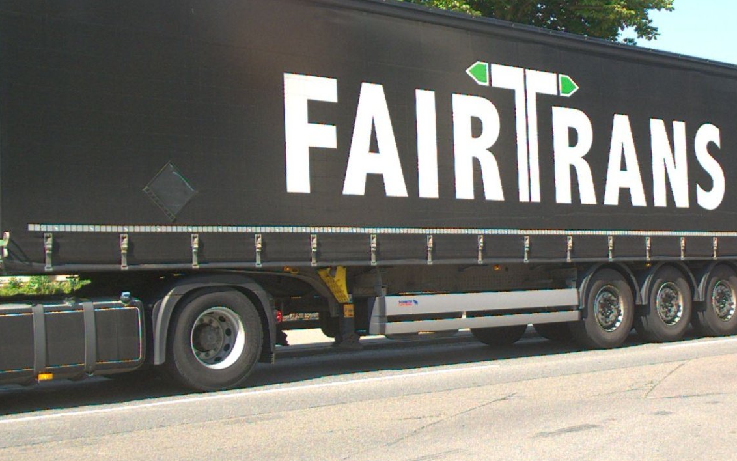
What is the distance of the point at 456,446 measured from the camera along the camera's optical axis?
7.50m

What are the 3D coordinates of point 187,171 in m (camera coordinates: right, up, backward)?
(-1.72, 0.54, -10.28)

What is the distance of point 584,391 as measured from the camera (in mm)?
9945

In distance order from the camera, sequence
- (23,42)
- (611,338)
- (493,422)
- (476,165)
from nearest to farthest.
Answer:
(493,422)
(23,42)
(476,165)
(611,338)

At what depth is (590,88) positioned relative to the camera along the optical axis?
45.5 ft

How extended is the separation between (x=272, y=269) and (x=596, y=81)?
5399mm

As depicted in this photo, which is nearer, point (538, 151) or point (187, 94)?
point (187, 94)

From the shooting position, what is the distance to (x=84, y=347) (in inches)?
382

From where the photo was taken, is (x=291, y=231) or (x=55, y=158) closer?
(x=55, y=158)

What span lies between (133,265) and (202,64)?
1978mm

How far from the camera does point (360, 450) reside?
24.8 ft

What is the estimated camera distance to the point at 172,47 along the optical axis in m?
10.2

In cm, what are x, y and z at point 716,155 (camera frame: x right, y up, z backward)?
(528, 109, -1560)

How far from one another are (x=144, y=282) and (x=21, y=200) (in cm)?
161

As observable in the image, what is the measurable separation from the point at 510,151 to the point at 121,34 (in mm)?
5013

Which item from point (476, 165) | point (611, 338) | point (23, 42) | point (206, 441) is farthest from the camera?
point (611, 338)

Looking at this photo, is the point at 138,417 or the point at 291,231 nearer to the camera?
the point at 138,417

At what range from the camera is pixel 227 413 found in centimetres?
904

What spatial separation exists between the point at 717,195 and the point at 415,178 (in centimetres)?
586

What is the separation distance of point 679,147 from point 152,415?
8966 millimetres

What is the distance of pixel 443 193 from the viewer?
12.2 m

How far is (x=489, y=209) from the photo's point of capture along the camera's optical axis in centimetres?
1257

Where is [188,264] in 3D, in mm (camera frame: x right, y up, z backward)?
(-1721, -311, -10260)
